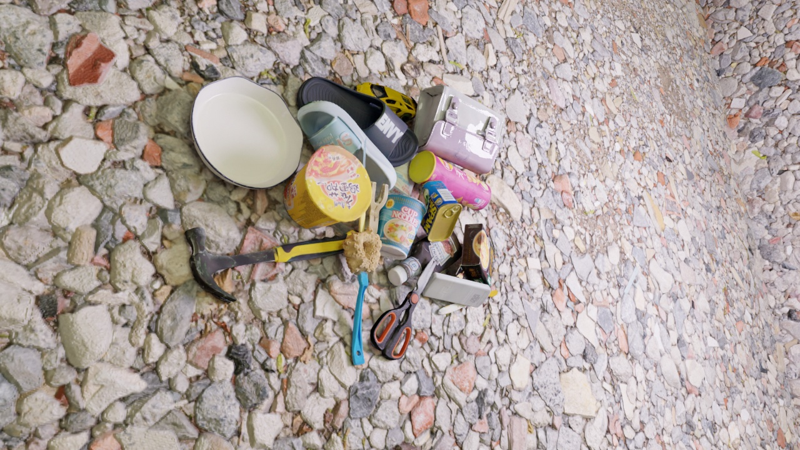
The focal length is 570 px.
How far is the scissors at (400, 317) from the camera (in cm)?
113.0
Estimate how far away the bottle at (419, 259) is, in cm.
119.4
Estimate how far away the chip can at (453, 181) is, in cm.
126.6
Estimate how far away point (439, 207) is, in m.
1.159
